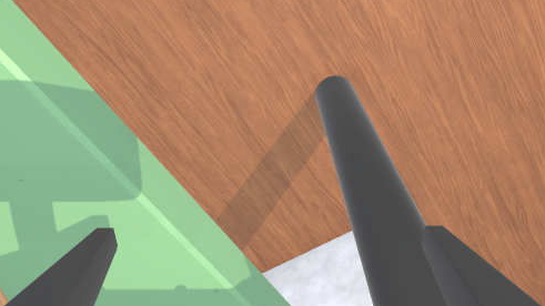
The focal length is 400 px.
<question>If you measured from the camera, would the spot at (141, 281) or the spot at (478, 132) be closer? Use a full sentence.</question>
<answer>Weighing the spot at (141, 281) against the spot at (478, 132) for camera distance, the nearer is the spot at (141, 281).</answer>
<question>If you measured from the camera, would the spot at (442, 103) or the spot at (9, 21) be closer? Use a full sentence.</question>
<answer>Weighing the spot at (442, 103) against the spot at (9, 21) for camera distance, the nearer is the spot at (9, 21).</answer>
<question>If you measured from the camera, would the spot at (442, 9) or the spot at (301, 228) be closer? Use a full sentence.</question>
<answer>Weighing the spot at (442, 9) against the spot at (301, 228) for camera distance, the nearer is the spot at (442, 9).</answer>
<question>Report the point-to-point distance between the spot at (442, 103) and the spot at (478, 132). Use a full sentence.</question>
<answer>Measured point to point, the spot at (442, 103) and the spot at (478, 132) are 13.2 centimeters apart.</answer>
<question>Estimate the distance between the camera and the spot at (485, 196). Use a full sentence.</question>
<answer>Relative to the camera, the spot at (485, 196) sits at a depth of 109.6 centimeters.</answer>
<question>How far is the spot at (141, 281) from the spot at (442, 9)? Use a full sentence.</question>
<answer>Measured point to point, the spot at (141, 281) and the spot at (442, 9) are 87.6 centimeters apart.</answer>
